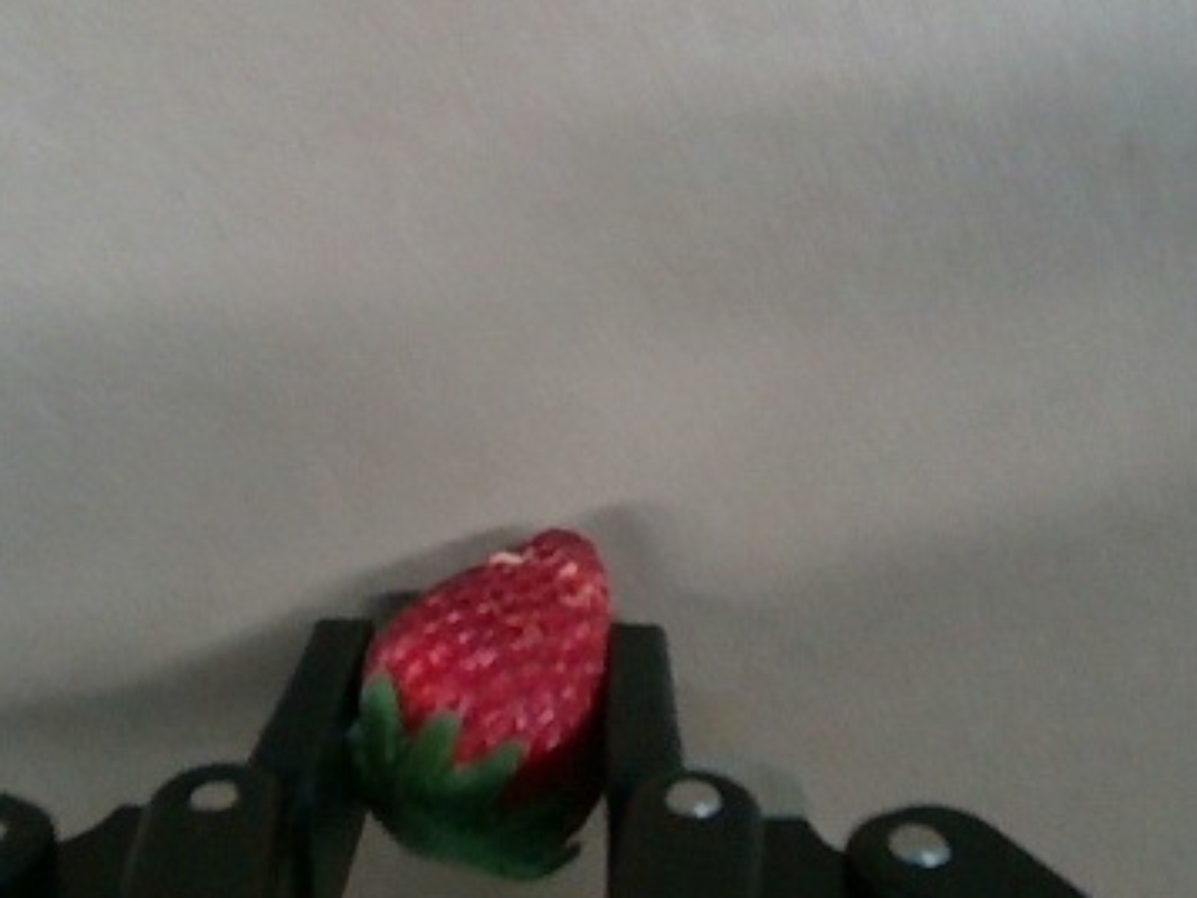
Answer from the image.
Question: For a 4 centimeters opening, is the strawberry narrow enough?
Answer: Yes.

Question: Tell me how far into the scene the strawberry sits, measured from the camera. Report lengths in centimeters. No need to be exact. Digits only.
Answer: 13

